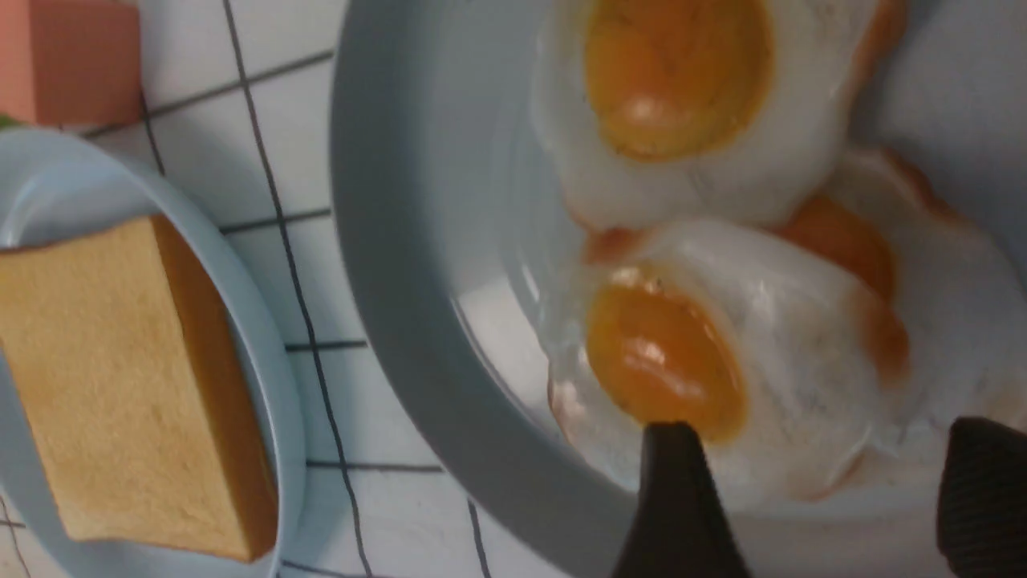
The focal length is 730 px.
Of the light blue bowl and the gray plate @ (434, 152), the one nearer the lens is the gray plate.
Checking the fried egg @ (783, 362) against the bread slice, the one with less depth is the fried egg.
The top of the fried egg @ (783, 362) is 3.2 centimeters above the tabletop.
